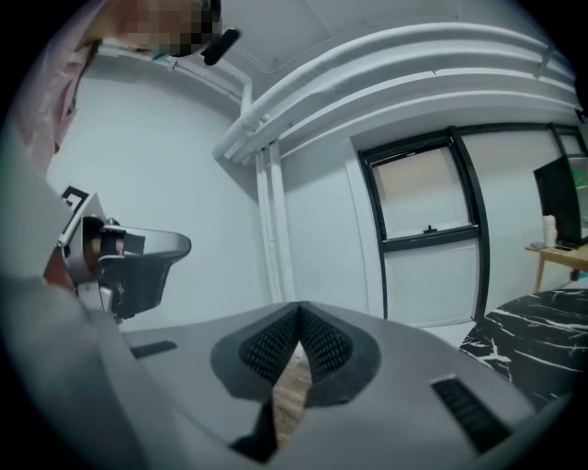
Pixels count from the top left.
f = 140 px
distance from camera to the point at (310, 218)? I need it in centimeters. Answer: 117.3 centimetres
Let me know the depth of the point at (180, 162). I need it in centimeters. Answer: 89.9 centimetres
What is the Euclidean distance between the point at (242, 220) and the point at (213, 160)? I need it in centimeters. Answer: 68.3 centimetres
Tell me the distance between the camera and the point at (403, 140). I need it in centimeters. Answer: 92.5 centimetres
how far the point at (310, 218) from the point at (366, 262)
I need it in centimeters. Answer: 56.6 centimetres
